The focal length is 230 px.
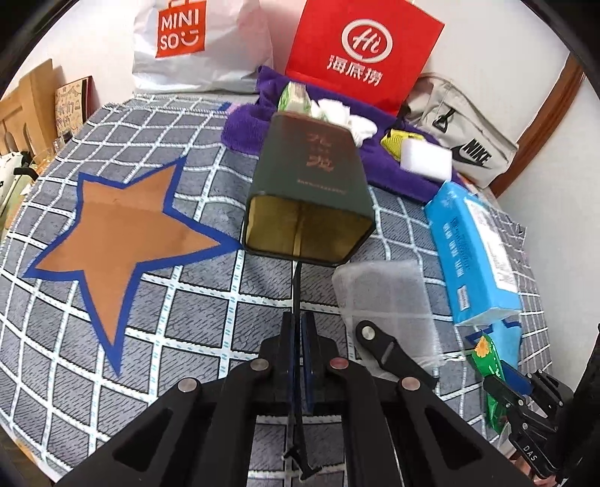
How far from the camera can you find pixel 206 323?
0.134 metres

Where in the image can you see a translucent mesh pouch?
(386, 300)

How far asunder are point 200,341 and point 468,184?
1.892 ft

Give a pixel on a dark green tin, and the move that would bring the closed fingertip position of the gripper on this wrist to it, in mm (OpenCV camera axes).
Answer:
(311, 195), offset (9, -72, -4)

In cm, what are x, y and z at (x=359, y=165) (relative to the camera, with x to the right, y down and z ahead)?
(4.8, -7.3, 16.1)

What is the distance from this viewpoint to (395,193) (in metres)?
0.263

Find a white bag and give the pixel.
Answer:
(195, 41)

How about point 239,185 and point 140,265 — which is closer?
point 140,265

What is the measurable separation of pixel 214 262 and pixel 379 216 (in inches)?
6.73

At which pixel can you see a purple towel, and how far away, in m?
(375,172), 0.235 m

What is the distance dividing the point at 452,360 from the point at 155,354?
244 millimetres

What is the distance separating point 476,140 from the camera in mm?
330

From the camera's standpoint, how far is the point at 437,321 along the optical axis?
7.30 inches

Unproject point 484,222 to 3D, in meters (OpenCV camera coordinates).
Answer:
(0.219, -0.044, 0.200)

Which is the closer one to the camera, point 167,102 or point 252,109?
point 252,109

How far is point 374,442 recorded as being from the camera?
43 millimetres

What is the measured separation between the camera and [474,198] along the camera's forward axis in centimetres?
22.0

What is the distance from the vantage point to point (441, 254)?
224 mm

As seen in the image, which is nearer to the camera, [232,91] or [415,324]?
[415,324]

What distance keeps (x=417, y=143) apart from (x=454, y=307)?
0.723ft

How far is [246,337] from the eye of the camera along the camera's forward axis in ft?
0.447

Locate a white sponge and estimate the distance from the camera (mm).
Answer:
(426, 163), 265 mm

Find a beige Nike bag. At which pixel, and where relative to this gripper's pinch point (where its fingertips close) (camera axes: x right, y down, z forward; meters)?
[461,146], offset (0.351, -0.276, 0.220)
